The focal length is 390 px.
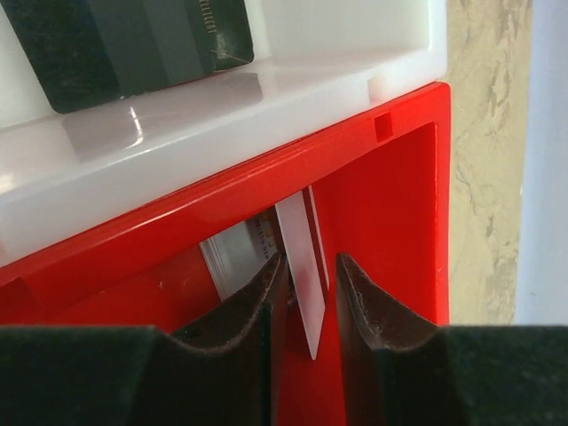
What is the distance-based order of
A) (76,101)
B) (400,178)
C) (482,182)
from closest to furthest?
(76,101) → (400,178) → (482,182)

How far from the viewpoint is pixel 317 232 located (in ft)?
0.623

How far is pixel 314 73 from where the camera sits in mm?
107

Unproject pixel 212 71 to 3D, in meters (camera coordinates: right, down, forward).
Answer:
(-0.025, -0.050, 0.140)

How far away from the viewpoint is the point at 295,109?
8.7 cm

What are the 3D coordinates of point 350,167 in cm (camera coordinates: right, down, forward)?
(2.7, -1.8, 15.4)

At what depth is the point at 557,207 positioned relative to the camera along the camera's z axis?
1.310ft

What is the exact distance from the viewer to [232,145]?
0.260 ft

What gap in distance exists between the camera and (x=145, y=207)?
0.073 m

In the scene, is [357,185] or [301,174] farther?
[357,185]

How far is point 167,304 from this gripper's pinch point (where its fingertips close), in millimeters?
64

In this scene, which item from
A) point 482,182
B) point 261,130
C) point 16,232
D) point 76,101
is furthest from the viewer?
point 482,182

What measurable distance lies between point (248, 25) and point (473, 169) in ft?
0.771

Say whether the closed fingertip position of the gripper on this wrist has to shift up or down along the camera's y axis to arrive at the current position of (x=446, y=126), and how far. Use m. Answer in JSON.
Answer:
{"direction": "up", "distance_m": 0.046}

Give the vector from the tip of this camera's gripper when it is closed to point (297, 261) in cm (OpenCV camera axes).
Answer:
(-0.4, 0.4, 2.7)

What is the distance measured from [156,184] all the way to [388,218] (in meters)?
0.102

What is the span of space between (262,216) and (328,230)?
3.4 centimetres

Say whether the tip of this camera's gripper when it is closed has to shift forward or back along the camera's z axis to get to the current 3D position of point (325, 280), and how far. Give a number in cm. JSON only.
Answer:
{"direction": "forward", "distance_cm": 5.4}

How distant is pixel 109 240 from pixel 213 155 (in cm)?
2.4

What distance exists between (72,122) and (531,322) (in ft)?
1.890

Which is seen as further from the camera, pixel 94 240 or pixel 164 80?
pixel 164 80

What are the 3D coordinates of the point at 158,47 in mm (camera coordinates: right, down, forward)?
(-40, -53, 127)

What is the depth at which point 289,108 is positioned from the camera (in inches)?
3.37

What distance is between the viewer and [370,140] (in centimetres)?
10.1

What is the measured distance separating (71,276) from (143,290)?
0.094 meters

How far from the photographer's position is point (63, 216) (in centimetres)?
6.4

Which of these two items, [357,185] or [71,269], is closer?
[71,269]
